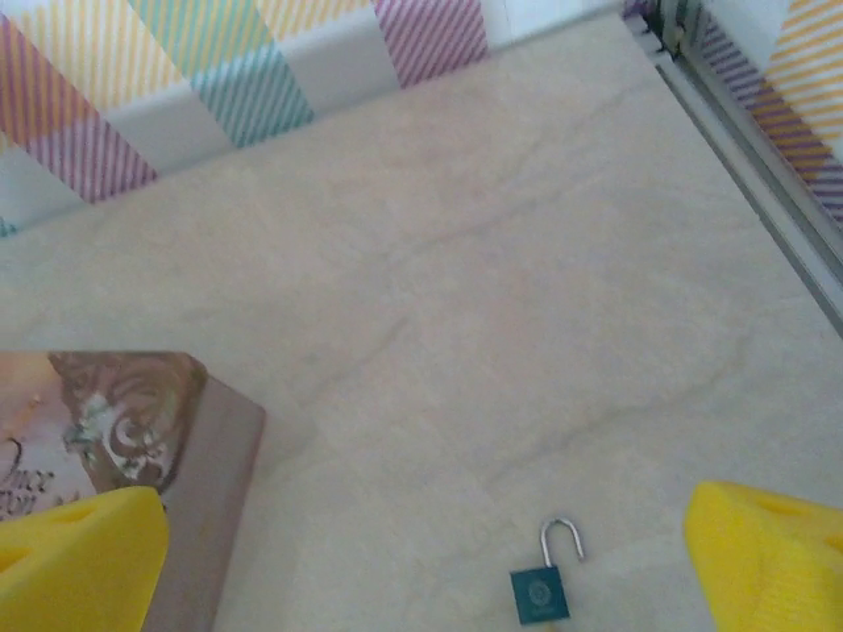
How far is the padlock beyond where the jaws currently end, along the gripper axis? -> 105 mm
Looking at the image, is the padlock situated on the gripper's left or right? -> Right
How far above or below the gripper's pointing line is the padlock in the wrist camera image? -> Down by 163 mm
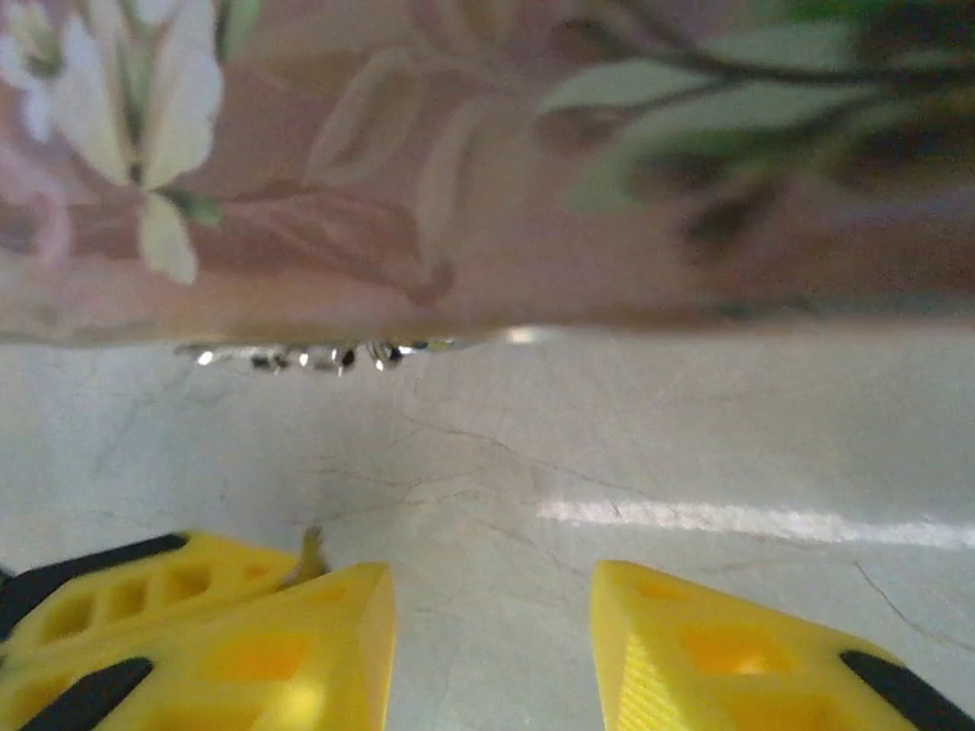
Looking at the image, is the white flower at pixel column 137, row 99 situated on the gripper's left or right? -> Left
How far above or below the gripper's pointing line is the white flower at pixel column 137, row 99 in the wrist camera image? -> Up by 70 mm
